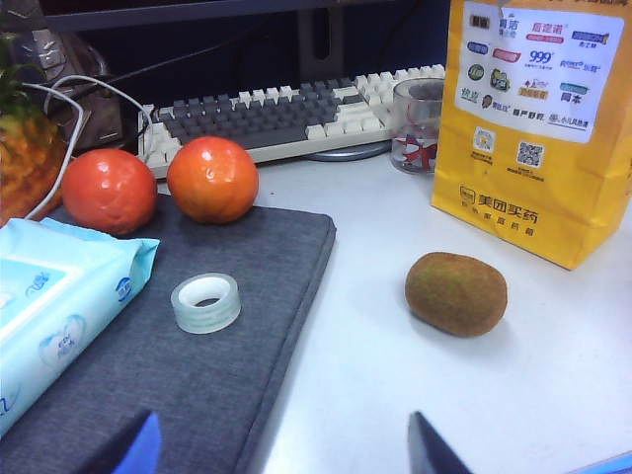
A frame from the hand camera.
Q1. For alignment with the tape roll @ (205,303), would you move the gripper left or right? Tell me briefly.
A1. Measured against the claw, the tape roll @ (205,303) lies left.

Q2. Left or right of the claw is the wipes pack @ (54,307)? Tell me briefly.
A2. The wipes pack @ (54,307) lies to the gripper's left.

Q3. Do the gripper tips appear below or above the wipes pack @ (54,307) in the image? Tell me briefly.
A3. In the image, the gripper tips are below the wipes pack @ (54,307).

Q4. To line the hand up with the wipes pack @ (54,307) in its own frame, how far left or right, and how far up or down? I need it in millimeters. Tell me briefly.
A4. You'd move 161 millimetres to the left and 96 millimetres down.

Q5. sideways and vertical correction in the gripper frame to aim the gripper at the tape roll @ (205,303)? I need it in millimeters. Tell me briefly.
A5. Go 81 millimetres to the left and 125 millimetres down.

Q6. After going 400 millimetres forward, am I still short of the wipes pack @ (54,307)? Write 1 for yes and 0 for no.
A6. 0

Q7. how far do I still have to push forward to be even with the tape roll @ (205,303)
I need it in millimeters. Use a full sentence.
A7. Ignoring sideways offset, the tape roll @ (205,303) is ahead of the fingertips along the gripper's axis by 203 millimetres.

